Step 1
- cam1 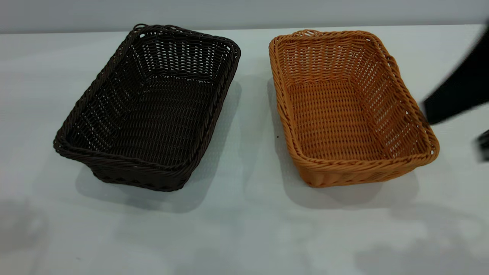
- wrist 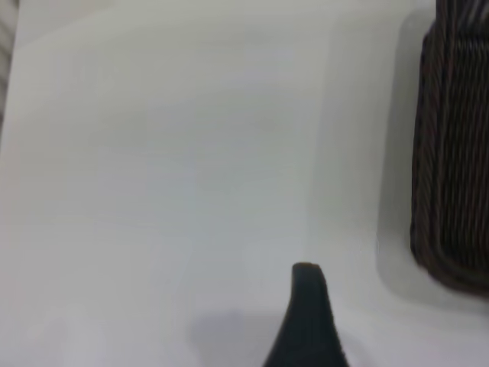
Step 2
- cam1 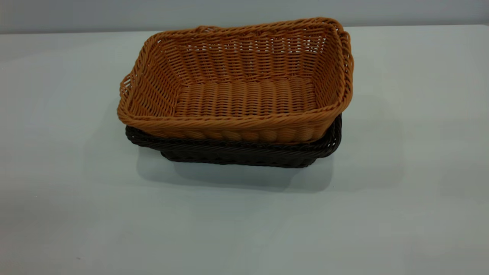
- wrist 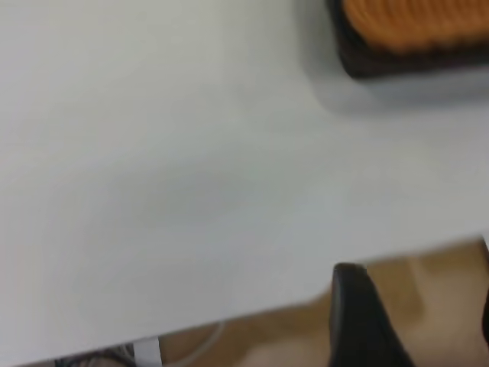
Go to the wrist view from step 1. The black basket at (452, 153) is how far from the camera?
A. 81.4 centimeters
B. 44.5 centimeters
B
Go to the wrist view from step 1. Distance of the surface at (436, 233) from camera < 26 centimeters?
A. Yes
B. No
B
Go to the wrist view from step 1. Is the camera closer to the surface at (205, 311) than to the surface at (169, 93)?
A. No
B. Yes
B
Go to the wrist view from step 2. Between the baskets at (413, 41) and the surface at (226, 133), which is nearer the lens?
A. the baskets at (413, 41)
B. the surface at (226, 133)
A
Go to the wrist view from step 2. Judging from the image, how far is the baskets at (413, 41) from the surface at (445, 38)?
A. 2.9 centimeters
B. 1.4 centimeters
A
